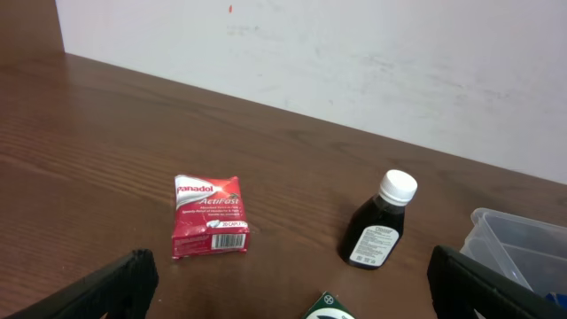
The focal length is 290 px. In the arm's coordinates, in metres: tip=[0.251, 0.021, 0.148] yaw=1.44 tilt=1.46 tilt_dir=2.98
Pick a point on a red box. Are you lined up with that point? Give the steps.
Red box: pixel (211, 231)
Where the gripper would land if lowered vertically: below the image
Gap right in the image ≈ -0.038 m
Gap up in the image ≈ 0.125 m
Image right, in the arm's axes = (cos(yaw), sin(yaw)) = (cos(1.44), sin(1.44)) = (0.130, 0.991)
Image up, in the arm's axes = (-sin(yaw), cos(yaw)) = (-0.991, 0.130)
Move = gap right × image right + gap up × image up = -0.038 × (0.130, 0.991) + 0.125 × (-0.991, 0.130) = (-0.129, -0.021) m
Goal = tip + move = (0.251, 0.021) + (-0.129, -0.021) = (0.122, 0.000) m
Length of the move = √((-0.129)² + (-0.021)²) = 0.131 m
Lined up (within 0.02 m)? 0.131 ≥ 0.02, so no
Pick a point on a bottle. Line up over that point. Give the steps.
Bottle: pixel (375, 230)
Where the gripper would land if lowered vertically: below the image
Gap right in the image ≈ 0.114 m
Gap up in the image ≈ 0.134 m
Image right, in the arm's axes = (cos(yaw), sin(yaw)) = (cos(1.44), sin(1.44)) = (0.130, 0.991)
Image up, in the arm's axes = (-sin(yaw), cos(yaw)) = (-0.991, 0.130)
Move = gap right × image right + gap up × image up = 0.114 × (0.130, 0.991) + 0.134 × (-0.991, 0.130) = (-0.118, 0.130) m
Goal = tip + move = (0.251, 0.021) + (-0.118, 0.130) = (0.133, 0.151) m
Length of the move = √((-0.118)² + 0.130²) = 0.176 m
Lined up already (within 0.02 m)? 0.176 ≥ 0.02, so no
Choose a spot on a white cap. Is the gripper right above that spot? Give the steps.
White cap: pixel (399, 185)
Where the gripper would land if lowered vertically: below the image
Gap right in the image ≈ 0.117 m
Gap up in the image ≈ 0.140 m
Image right, in the arm's axes = (cos(yaw), sin(yaw)) = (cos(1.44), sin(1.44)) = (0.130, 0.991)
Image up, in the arm's axes = (-sin(yaw), cos(yaw)) = (-0.991, 0.130)
Move = gap right × image right + gap up × image up = 0.117 × (0.130, 0.991) + 0.140 × (-0.991, 0.130) = (-0.124, 0.134) m
Goal = tip + move = (0.251, 0.021) + (-0.124, 0.134) = (0.127, 0.155) m
Length of the move = √((-0.124)² + 0.134²) = 0.183 m
Lined up (within 0.02 m)? 0.183 ≥ 0.02, so no
